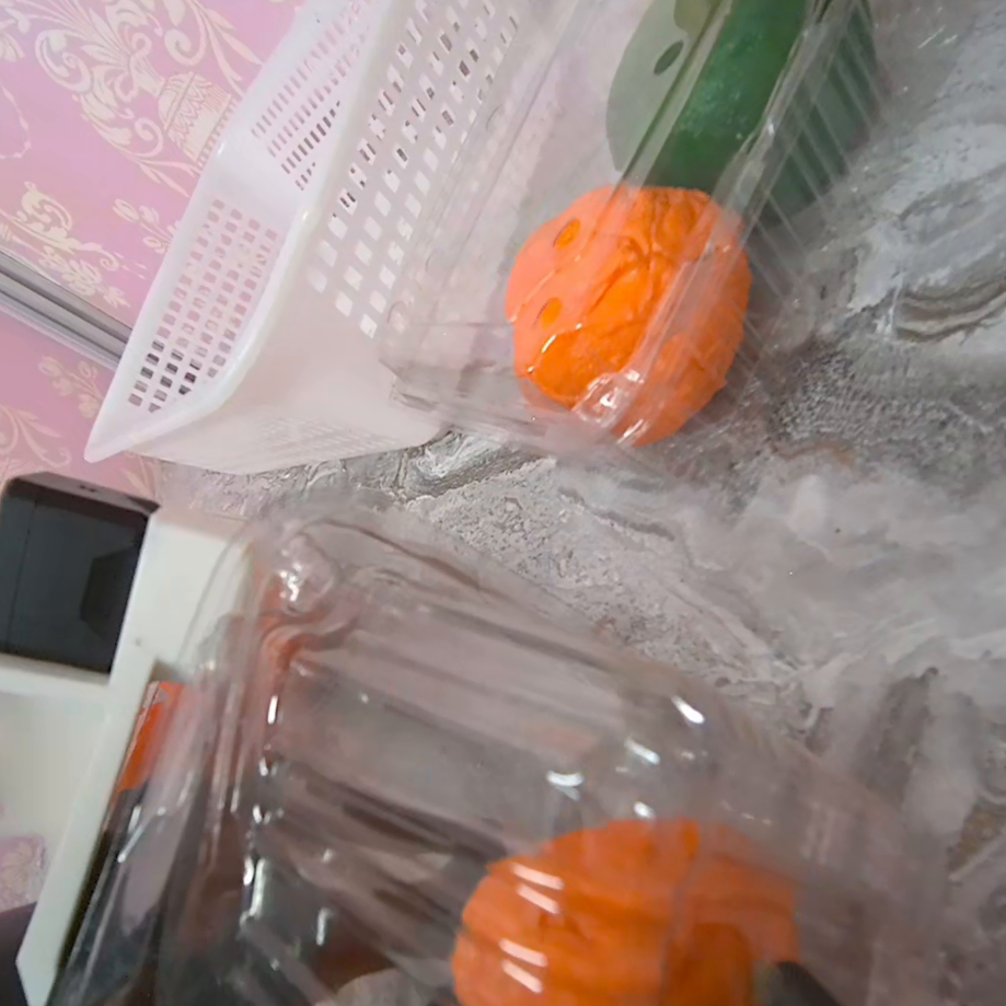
Input: distance from camera to the green fruit located at column 686, row 151?
Output: 19.6 cm.
Input: I need the width of the bright orange located at column 636, row 247.
Output: 6.7 cm.
Input: How far apart, point to point, are the green fruit located at column 686, row 151 and the bright orange located at column 636, row 247?
Output: 3.2 cm.
